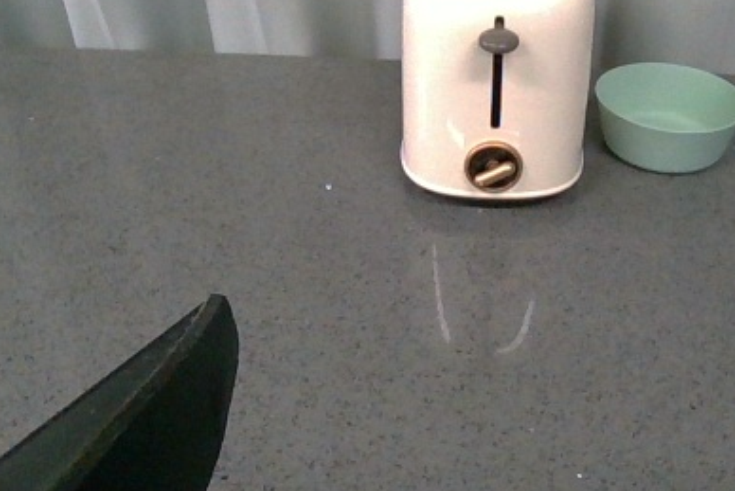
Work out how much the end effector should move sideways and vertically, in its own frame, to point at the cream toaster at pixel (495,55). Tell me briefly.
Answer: The gripper should go 11 mm right and 105 mm down.
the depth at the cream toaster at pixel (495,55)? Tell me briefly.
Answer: The depth is 469 mm.
